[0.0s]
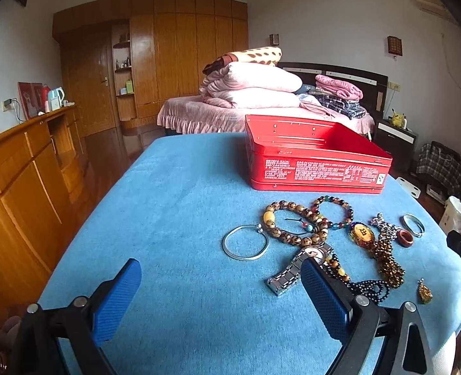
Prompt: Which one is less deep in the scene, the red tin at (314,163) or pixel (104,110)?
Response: Going with the red tin at (314,163).

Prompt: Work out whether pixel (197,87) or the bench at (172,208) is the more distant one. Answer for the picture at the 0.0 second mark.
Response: Pixel (197,87) is the farther one.

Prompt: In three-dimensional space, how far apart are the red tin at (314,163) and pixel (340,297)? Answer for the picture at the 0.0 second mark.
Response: Around 22.4 cm.

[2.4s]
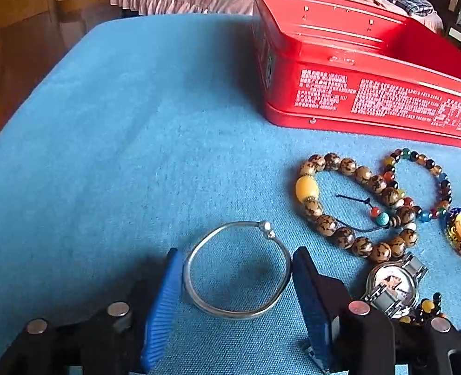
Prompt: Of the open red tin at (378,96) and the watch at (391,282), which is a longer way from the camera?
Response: The open red tin sits farther back.

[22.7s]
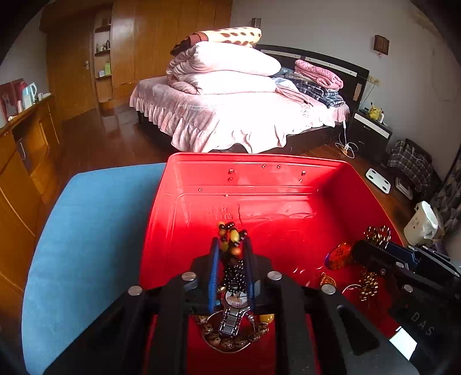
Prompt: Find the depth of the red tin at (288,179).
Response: About 24.0 cm from the camera.

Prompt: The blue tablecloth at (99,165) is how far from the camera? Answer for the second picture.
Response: The depth is 17.2 cm.

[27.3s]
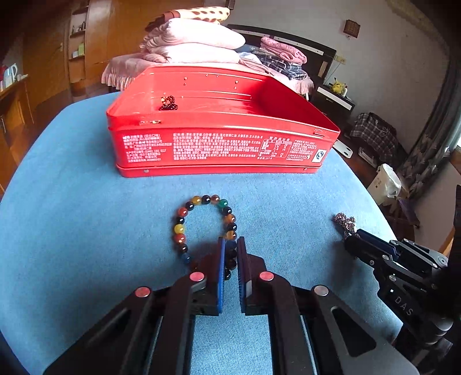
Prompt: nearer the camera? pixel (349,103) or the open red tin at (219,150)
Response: That's the open red tin at (219,150).

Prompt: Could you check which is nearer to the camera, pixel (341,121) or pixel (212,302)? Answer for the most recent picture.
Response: Closer: pixel (212,302)

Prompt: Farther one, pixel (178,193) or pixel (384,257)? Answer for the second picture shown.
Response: Pixel (178,193) is deeper.

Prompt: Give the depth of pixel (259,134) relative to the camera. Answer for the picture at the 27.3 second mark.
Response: About 15.4 cm from the camera.

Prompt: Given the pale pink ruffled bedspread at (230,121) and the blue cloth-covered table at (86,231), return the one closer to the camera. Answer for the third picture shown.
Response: Going with the blue cloth-covered table.

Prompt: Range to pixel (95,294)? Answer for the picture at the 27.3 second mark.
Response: Around 8.4 cm.

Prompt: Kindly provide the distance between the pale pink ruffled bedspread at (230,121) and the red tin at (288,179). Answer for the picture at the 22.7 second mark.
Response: Roughly 61.8 cm.

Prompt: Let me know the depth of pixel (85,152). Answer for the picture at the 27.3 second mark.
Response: It's 16.6 cm away.

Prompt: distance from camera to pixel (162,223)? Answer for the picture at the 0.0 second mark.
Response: The camera is 22.6 cm from pixel (162,223).

